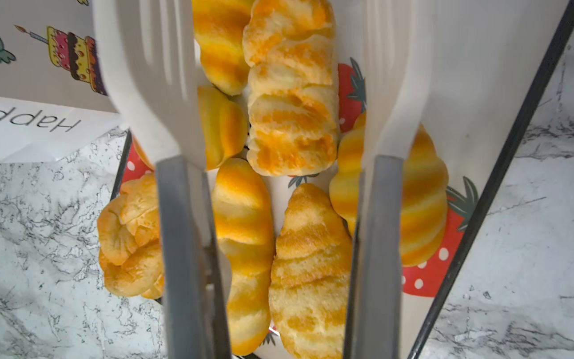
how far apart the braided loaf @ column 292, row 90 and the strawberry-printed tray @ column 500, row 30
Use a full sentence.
distance from the braided loaf @ column 292, row 90 to the strawberry-printed tray @ column 500, row 30 is roughly 0.130 metres
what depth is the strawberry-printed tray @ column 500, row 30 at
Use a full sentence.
The strawberry-printed tray @ column 500, row 30 lies at roughly 0.176 metres from the camera.
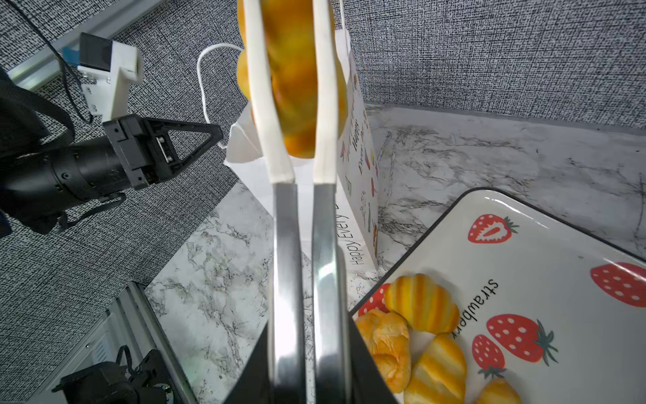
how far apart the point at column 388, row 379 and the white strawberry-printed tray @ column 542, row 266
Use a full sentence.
distance from the point at column 388, row 379 to the white strawberry-printed tray @ column 542, row 266 is roughly 0.252 metres
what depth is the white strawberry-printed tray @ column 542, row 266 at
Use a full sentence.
The white strawberry-printed tray @ column 542, row 266 lies at roughly 0.305 metres from the camera.
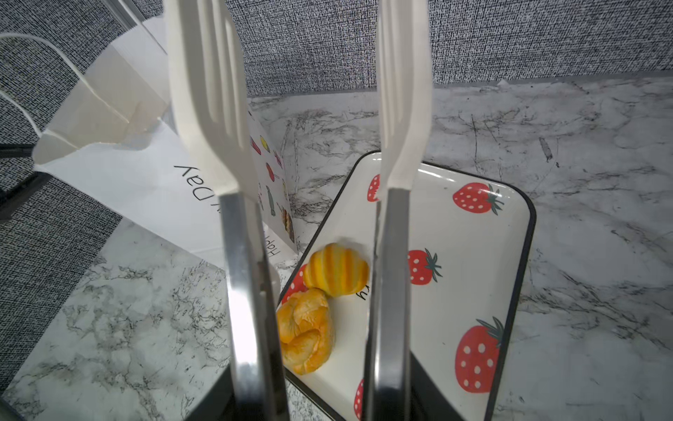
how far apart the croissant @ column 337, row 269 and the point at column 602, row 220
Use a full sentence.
distance from the croissant @ column 337, row 269 to the point at column 602, row 220 is roughly 0.346 metres
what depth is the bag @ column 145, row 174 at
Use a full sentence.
The bag @ column 145, row 174 lies at roughly 0.204 metres from the camera.
